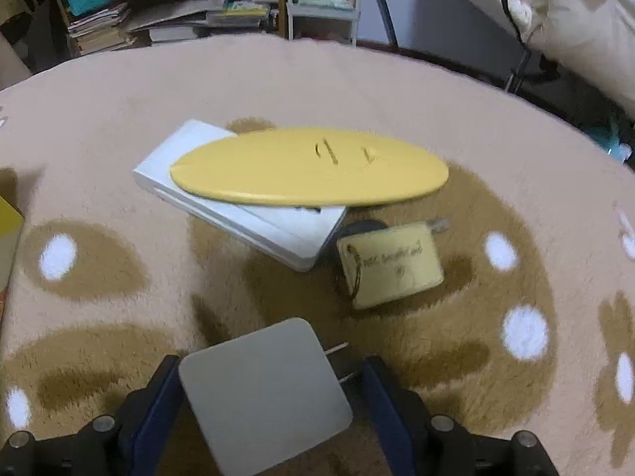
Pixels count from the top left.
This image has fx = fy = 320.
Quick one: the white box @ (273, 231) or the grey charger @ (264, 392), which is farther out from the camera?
white box
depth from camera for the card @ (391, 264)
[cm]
12.8
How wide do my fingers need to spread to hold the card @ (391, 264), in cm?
3.0
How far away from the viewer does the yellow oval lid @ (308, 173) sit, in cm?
13.5
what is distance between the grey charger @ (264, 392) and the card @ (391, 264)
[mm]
75
